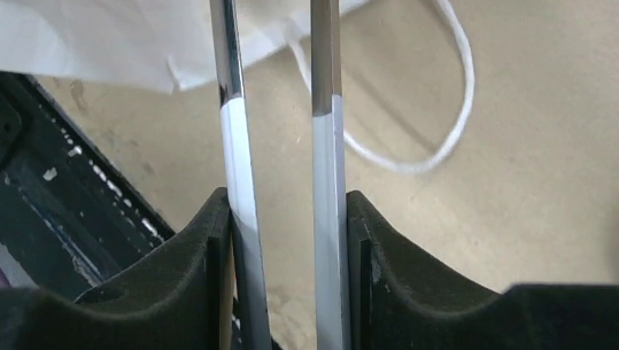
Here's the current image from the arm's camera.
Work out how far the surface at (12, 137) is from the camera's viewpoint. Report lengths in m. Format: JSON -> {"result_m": 0.338}
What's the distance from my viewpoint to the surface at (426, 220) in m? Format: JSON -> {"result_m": 0.268}
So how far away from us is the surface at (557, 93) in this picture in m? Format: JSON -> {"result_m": 0.234}
